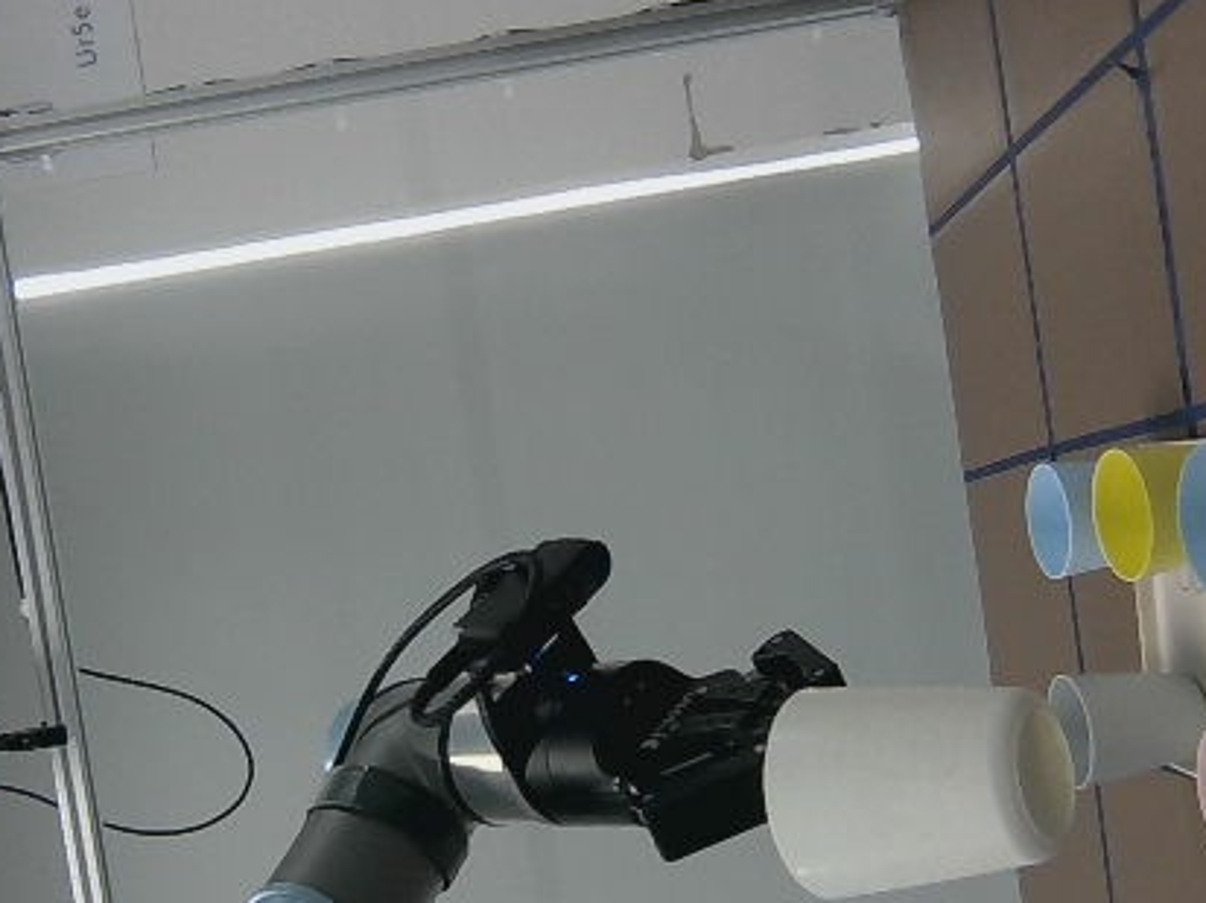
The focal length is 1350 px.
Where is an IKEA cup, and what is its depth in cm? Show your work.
Pixel: (1134, 483)
Endpoints: (1141, 445), (1141, 577)
Span in pixels = 577 - 445 = 132 px
Physical span ≈ 7.7 cm
Depth = focal length × physical span / span in pixels = 1350 × 7.7 / 132 = 78.8 cm
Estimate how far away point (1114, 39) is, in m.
0.872
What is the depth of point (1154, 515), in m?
0.744
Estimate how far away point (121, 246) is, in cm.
227.1
